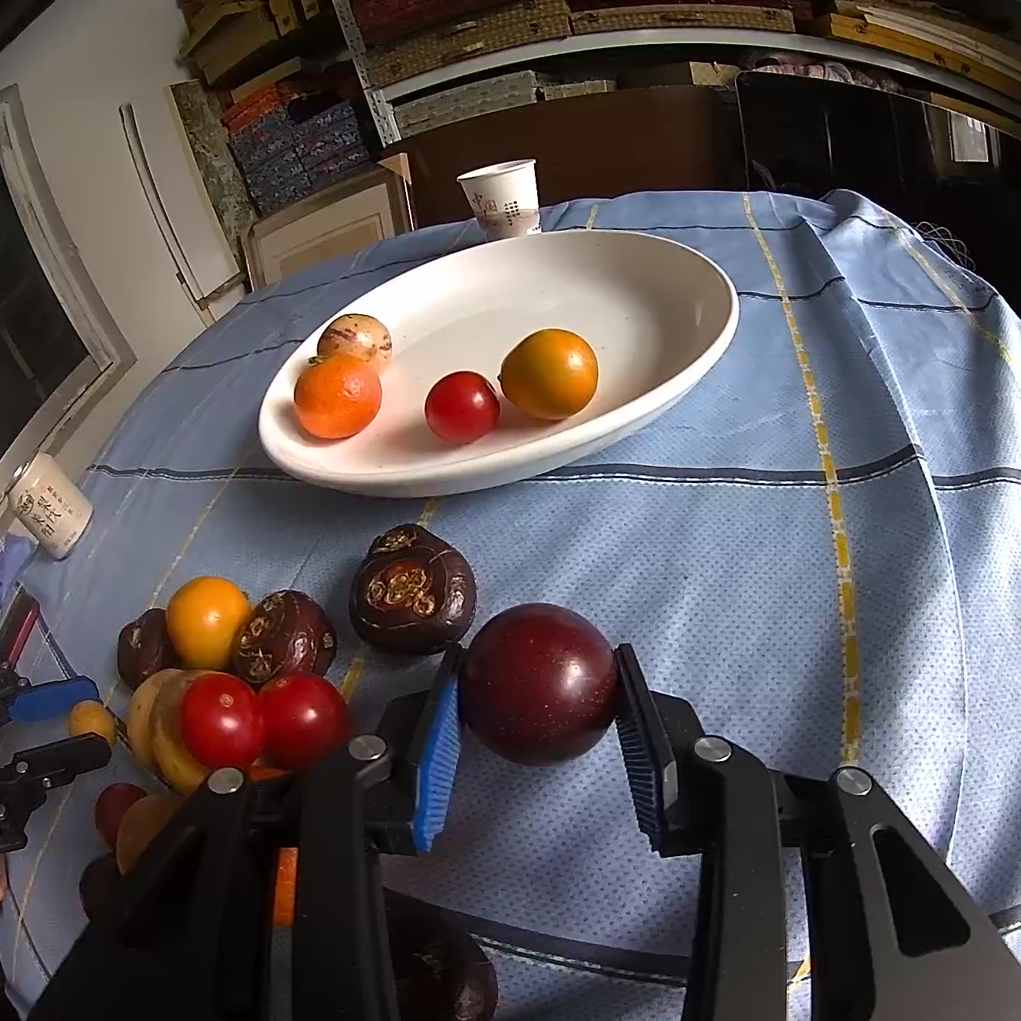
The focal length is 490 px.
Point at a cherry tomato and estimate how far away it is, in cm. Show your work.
Location: (462, 405)
Edges: (428, 424), (494, 391)
Size in the image = √((494 - 428)² + (424 - 391)²) = 74 px
True size ≈ 3.0 cm
Depth = focal length × true size / size in the image = 490 × 3.0 / 74 = 19.9 cm
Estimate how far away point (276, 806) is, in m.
0.063
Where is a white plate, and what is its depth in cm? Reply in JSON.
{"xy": [658, 313], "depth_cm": 24.3}
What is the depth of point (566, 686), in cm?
10.1
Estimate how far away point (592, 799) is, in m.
0.115
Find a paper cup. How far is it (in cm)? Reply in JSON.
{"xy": [501, 193], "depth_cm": 34.5}
